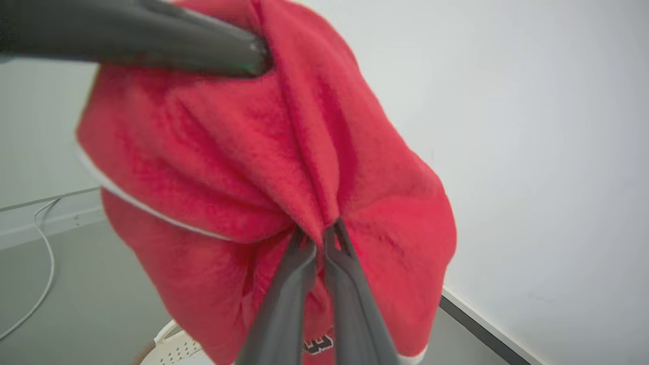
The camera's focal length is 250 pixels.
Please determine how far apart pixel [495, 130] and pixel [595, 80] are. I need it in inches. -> Just about 6.6 in.
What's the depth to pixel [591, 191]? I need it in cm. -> It's roughly 42.7 cm from the lens.
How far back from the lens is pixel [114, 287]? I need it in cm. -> Roughly 58.1 cm from the viewpoint.
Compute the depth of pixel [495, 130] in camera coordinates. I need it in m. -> I'd estimate 0.511 m.
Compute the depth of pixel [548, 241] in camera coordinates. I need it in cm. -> Roughly 49.8 cm from the viewpoint.
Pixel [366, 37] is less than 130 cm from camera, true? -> yes
